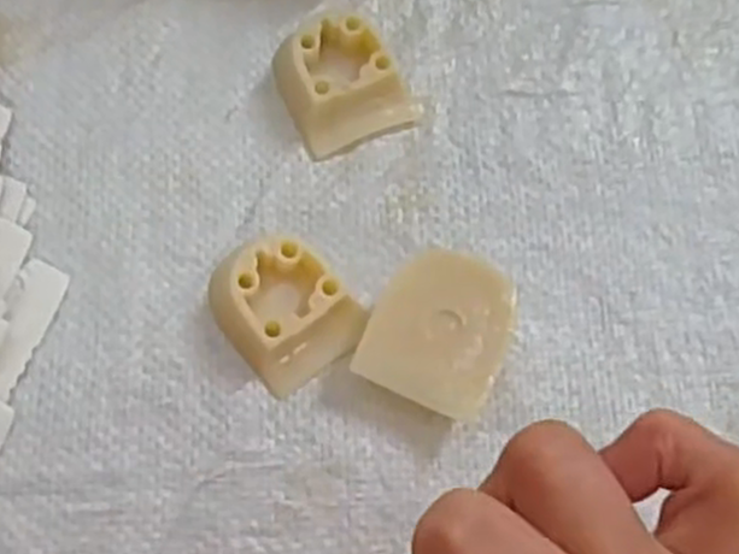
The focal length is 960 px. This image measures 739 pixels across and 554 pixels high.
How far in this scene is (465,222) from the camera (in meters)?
0.312

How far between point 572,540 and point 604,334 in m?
0.142

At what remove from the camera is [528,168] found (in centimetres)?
32.1

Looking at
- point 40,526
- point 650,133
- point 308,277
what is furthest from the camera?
point 650,133

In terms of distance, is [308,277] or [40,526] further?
[308,277]

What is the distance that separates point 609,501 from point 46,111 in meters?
0.220

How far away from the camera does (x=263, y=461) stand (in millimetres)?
275

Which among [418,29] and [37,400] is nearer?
[37,400]

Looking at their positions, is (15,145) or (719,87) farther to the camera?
(719,87)

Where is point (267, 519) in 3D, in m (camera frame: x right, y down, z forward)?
(-0.029, 0.070, 0.270)

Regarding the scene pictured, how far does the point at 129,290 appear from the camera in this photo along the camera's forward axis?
290mm

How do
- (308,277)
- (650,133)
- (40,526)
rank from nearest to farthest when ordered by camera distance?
1. (40,526)
2. (308,277)
3. (650,133)

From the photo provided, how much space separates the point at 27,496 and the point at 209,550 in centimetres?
5.4

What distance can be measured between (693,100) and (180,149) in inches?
6.80

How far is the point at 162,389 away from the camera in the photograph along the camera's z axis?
0.280m

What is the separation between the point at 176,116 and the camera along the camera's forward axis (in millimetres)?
312

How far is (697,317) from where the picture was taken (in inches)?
12.17

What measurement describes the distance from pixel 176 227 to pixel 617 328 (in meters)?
0.141

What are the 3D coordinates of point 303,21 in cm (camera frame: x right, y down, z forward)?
(-2.3, -8.7, 32.9)

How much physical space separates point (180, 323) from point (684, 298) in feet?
0.518

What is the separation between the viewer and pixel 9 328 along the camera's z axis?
0.274 metres

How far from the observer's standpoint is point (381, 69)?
1.015ft

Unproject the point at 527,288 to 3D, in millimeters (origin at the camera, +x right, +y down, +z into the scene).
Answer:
(49, 4, 307)
